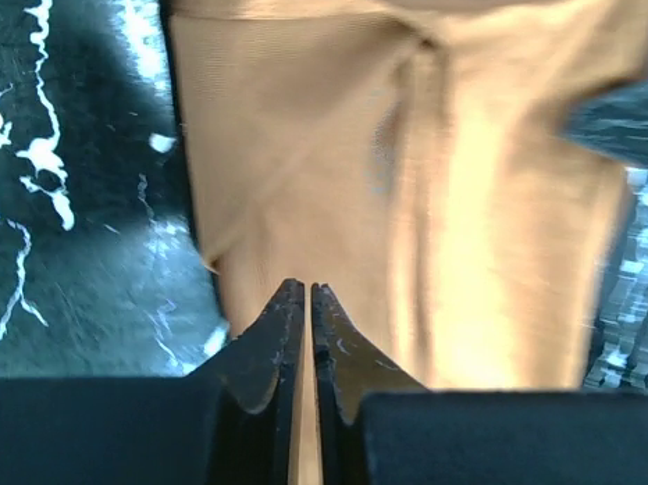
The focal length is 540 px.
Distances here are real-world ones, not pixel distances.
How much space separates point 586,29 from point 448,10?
0.073 meters

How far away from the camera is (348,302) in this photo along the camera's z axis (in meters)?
0.208

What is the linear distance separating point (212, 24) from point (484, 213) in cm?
13.0

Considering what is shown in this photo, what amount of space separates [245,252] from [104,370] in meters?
0.060

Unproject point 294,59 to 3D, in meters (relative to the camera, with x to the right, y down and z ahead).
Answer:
(-0.009, -0.054, 0.158)

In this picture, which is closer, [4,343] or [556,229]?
[4,343]

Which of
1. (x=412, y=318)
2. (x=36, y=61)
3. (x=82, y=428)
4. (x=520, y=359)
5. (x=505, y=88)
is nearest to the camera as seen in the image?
(x=82, y=428)

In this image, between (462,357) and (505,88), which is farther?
(462,357)

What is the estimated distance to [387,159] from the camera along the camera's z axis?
18.8 cm

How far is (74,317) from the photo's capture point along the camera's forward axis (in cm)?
16.5

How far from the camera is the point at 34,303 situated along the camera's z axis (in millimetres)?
157

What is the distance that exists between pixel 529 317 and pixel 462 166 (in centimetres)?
9.1

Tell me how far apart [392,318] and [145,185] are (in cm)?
11.4

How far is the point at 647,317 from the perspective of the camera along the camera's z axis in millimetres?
326

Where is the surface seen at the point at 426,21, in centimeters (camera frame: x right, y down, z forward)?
(3.2, -6.8, 16.5)

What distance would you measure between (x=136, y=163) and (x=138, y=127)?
0.035ft

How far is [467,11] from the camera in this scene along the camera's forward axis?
169 mm

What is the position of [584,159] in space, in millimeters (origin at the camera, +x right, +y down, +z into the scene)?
(106, -34, 220)

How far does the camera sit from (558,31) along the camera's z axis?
7.68 inches

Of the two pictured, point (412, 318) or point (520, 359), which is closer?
point (412, 318)

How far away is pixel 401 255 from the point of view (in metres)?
0.210

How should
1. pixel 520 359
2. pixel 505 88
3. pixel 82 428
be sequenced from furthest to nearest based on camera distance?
1. pixel 520 359
2. pixel 505 88
3. pixel 82 428

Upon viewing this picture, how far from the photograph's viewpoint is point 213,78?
150 millimetres
